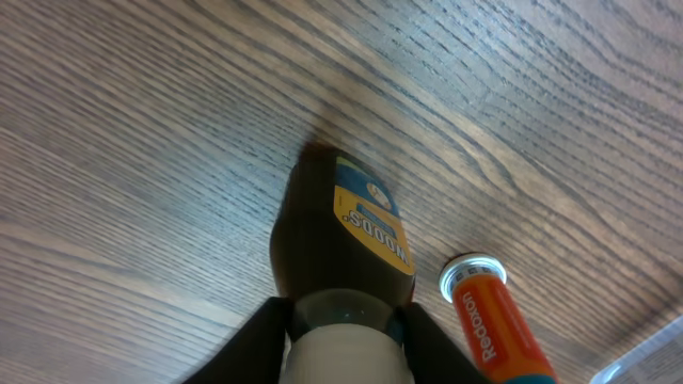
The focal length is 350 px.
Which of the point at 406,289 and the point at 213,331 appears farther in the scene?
the point at 213,331

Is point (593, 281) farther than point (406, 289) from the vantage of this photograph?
Yes

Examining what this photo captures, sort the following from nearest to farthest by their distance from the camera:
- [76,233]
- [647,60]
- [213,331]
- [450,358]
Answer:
[450,358] < [647,60] < [76,233] < [213,331]

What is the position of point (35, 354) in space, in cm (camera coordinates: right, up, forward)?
(-20.0, -10.5, 22.4)

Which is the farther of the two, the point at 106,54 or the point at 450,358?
the point at 106,54

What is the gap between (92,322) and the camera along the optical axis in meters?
0.208

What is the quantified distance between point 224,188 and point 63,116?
0.239ft

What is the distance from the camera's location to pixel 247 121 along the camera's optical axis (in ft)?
0.484

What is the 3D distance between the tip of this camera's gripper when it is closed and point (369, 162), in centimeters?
7.9

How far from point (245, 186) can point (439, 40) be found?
0.340ft

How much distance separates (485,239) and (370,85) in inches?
3.84

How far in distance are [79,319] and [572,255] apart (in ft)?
0.933

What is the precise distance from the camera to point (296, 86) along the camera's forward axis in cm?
14.1

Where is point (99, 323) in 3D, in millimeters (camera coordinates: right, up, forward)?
(-148, -79, 208)

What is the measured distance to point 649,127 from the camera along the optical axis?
14.8cm

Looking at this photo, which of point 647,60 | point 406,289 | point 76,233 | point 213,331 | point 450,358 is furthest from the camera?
point 213,331

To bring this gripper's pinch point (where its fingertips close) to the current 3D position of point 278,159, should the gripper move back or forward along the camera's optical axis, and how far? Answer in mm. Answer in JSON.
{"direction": "forward", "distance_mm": 61}

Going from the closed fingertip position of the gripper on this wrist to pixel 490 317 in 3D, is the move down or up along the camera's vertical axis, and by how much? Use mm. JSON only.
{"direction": "down", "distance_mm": 21}

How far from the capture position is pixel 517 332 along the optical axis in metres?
0.144

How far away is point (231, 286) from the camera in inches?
7.60

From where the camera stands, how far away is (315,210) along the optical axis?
11.0 cm

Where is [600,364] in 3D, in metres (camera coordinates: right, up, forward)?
(0.167, -0.111, 0.223)

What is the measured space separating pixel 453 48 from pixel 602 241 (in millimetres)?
129

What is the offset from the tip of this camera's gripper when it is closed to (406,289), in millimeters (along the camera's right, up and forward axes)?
(19, 6, 3)

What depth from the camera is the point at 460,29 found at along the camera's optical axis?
130 mm

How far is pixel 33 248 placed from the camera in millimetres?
181

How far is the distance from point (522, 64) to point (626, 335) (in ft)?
0.618
